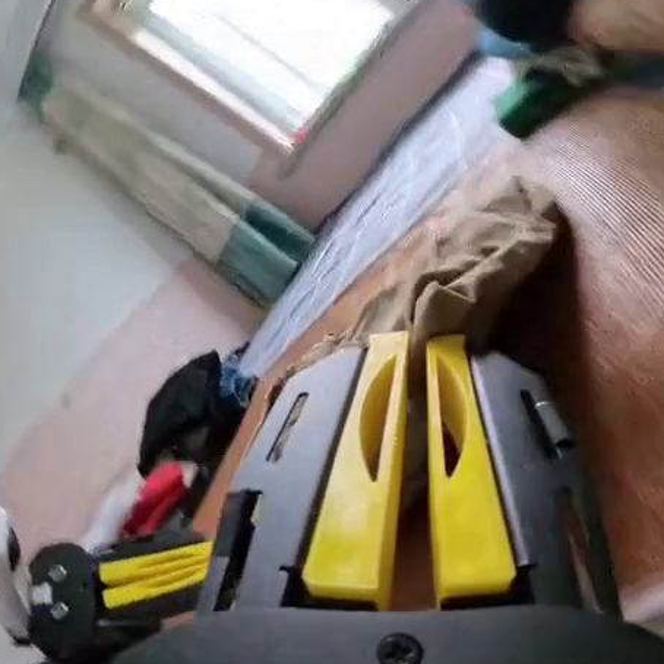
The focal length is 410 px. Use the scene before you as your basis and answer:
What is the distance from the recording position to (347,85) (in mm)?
2361

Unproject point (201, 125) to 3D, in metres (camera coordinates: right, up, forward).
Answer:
(-0.993, 1.452, 2.741)

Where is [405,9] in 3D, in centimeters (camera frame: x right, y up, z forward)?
(33.1, 194.4, 203.5)

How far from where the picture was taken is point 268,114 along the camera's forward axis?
2744 millimetres

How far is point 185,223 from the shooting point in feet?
9.61

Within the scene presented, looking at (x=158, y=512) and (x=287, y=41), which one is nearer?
(x=158, y=512)

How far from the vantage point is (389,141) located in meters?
2.50

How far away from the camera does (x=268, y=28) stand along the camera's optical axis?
2.47 metres

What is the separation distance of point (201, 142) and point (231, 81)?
48.7 centimetres

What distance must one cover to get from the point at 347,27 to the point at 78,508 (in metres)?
3.15

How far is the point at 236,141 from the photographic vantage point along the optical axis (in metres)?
2.75

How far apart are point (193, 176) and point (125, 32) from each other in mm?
1275

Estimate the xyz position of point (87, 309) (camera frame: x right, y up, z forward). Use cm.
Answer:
(-149.5, 14.1, 232.8)

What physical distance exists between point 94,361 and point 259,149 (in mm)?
1714

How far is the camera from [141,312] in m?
2.53

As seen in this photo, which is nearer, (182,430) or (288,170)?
(182,430)

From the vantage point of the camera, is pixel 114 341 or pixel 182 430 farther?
pixel 114 341

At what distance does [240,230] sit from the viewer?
2.80 meters

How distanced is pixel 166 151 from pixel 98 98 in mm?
778

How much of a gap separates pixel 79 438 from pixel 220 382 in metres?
1.18

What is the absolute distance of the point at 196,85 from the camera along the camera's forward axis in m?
2.59
